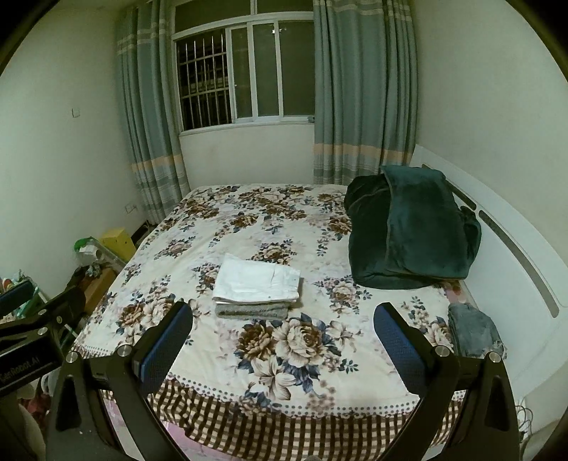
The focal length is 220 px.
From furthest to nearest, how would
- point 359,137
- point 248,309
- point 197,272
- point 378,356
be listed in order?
1. point 359,137
2. point 197,272
3. point 248,309
4. point 378,356

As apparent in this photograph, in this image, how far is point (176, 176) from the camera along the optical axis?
205.9 centimetres

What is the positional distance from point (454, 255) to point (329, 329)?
2.121 ft

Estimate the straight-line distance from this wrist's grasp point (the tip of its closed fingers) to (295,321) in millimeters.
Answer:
718

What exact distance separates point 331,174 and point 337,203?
0.503 m

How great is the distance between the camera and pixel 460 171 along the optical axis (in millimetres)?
988

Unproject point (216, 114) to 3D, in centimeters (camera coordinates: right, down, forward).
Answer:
(-71.4, -133.0, 193.9)

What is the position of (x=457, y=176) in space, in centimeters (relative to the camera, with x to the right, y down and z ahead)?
(111.3, -41.3, 102.5)

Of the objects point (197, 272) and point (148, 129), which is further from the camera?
point (148, 129)

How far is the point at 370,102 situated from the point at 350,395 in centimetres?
195.4

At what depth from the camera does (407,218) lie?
0.870m

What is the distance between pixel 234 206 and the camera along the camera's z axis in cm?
153.3

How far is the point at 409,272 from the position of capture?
2.680 ft

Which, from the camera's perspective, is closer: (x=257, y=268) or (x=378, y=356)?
(x=378, y=356)

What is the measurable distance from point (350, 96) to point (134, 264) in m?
1.994

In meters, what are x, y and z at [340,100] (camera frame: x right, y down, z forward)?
(0.469, -1.151, 1.478)

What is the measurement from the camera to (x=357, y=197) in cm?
116.0

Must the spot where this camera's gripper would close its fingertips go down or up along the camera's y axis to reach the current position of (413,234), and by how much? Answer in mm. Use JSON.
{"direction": "up", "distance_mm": 63}

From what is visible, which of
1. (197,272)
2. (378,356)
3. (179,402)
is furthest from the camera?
(197,272)

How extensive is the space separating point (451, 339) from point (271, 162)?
195.6cm

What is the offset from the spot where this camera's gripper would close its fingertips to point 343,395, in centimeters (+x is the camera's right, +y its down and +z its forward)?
(18.5, 44.9, 41.0)

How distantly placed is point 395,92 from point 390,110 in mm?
176

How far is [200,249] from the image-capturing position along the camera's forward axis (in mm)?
1153

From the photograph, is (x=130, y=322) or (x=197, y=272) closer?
(x=130, y=322)

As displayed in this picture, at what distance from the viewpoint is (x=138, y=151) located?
1853 mm

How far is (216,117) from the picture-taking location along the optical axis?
6.440 ft

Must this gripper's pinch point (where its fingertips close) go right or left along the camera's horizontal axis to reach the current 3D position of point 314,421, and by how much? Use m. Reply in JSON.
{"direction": "right", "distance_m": 0.089}
